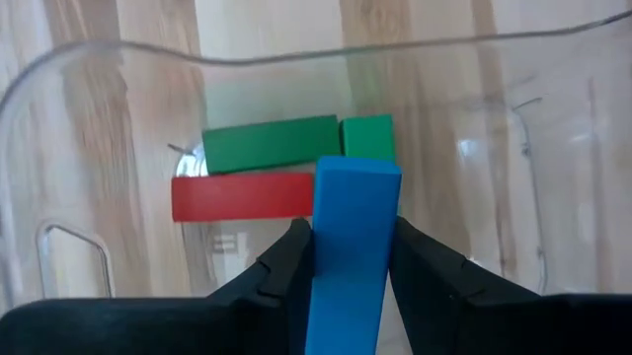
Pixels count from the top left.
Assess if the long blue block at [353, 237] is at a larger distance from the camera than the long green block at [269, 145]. no
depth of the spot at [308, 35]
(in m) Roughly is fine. 0.20 m
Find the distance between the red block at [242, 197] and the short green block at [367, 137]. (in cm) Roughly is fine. 8 cm
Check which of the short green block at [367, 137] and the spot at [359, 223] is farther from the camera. the short green block at [367, 137]
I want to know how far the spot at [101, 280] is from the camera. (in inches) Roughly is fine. 7 in
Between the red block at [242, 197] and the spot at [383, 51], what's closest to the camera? the red block at [242, 197]
